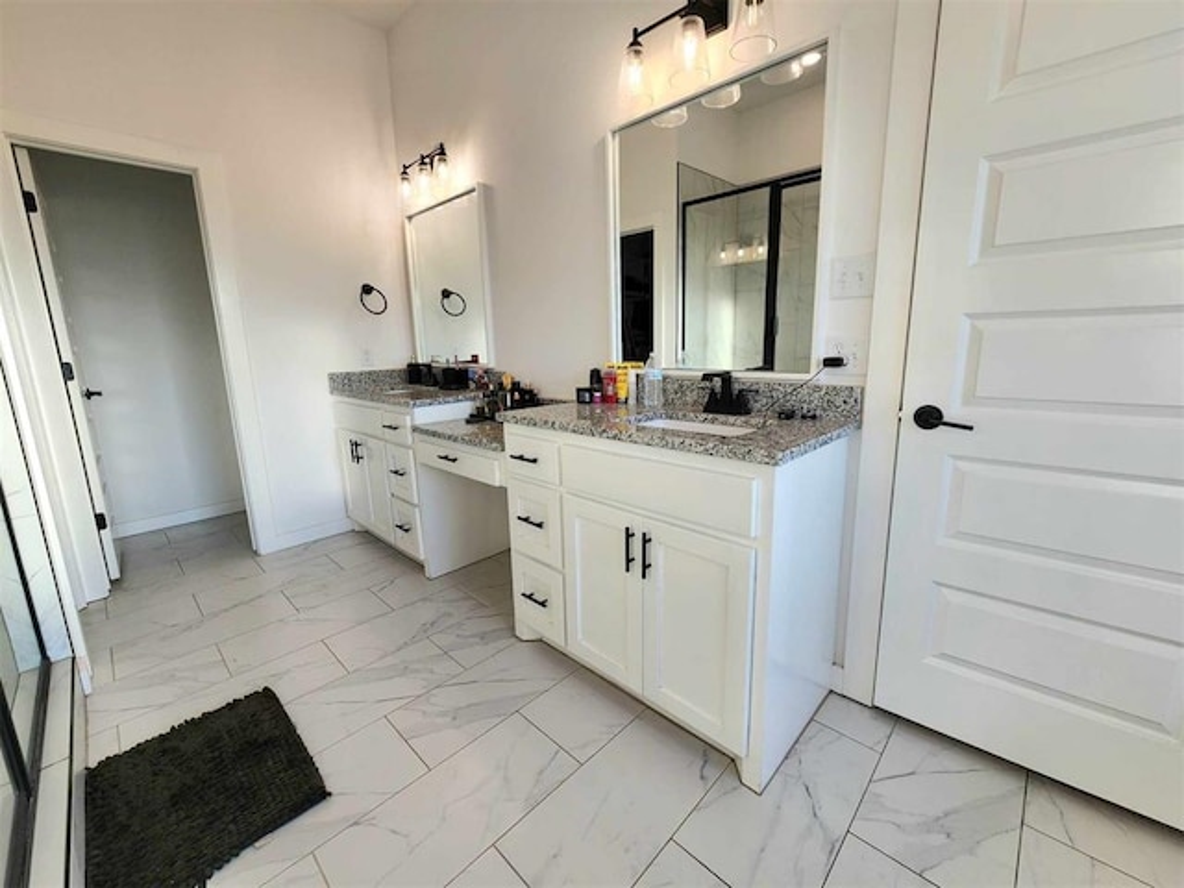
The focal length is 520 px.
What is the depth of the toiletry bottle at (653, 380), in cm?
200.6
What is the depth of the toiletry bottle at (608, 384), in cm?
207.0
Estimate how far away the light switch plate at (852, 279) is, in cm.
152.1
